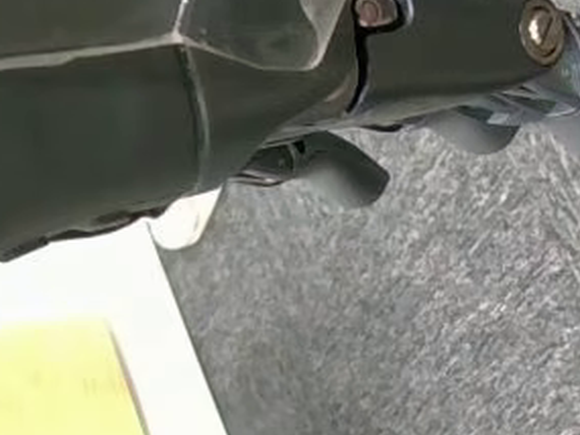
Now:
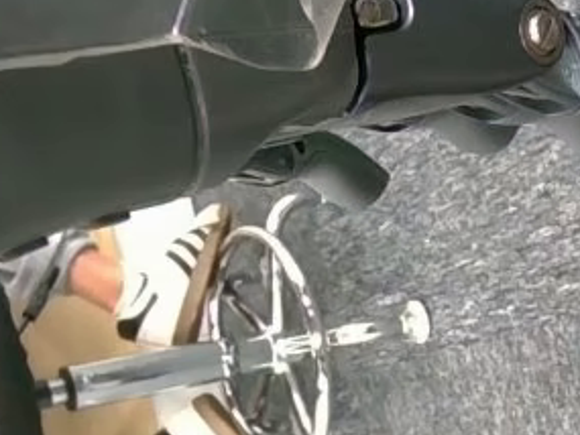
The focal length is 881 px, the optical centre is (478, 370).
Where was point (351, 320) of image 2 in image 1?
out of view
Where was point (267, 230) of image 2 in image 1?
out of view
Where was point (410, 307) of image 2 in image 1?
out of view
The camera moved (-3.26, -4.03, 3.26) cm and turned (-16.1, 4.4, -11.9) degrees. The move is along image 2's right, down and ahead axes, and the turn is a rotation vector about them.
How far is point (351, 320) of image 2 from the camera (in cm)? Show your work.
Match in image 1: out of view, so can't triangulate
Estimated depth ≈ 112.1 cm
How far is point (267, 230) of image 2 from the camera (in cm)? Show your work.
Match in image 1: out of view, so can't triangulate
Estimated depth ≈ 116.9 cm
